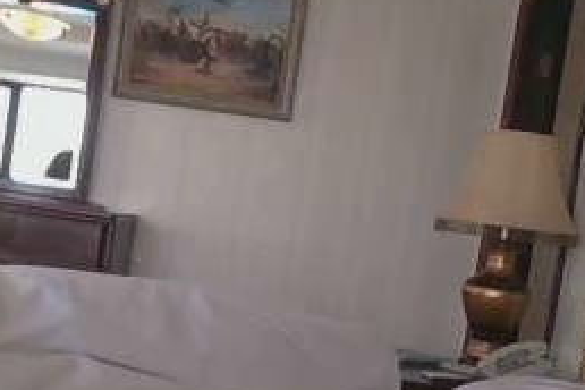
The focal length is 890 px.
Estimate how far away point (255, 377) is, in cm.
131.7
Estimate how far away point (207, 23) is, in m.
3.836
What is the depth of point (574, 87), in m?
2.843
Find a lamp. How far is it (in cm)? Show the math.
Pixel: (509, 191)
Opposite edges: (490, 133), (523, 314)
Size in the image = sqrt((523 - 490)**2 + (314 - 133)**2) = 184 px
Actual size ~ 54.4 cm
Depth = focal length * actual size / size in the image = 890 * 54.4 / 184 = 263.1 cm
